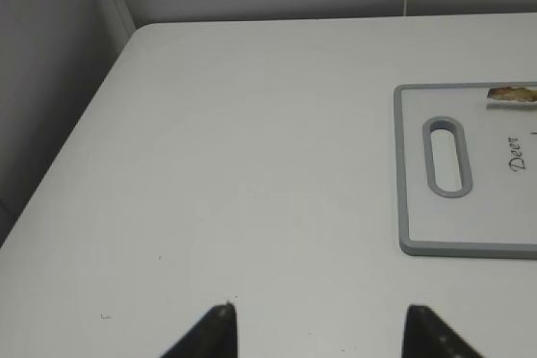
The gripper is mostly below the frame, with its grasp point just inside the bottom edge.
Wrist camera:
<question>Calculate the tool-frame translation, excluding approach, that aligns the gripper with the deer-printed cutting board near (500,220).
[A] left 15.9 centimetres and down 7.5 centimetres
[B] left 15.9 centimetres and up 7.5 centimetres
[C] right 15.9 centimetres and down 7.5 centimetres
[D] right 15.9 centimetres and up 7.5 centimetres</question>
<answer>[C] right 15.9 centimetres and down 7.5 centimetres</answer>
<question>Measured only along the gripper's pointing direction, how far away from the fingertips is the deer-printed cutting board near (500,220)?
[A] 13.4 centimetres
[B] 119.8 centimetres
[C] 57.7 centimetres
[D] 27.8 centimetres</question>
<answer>[D] 27.8 centimetres</answer>
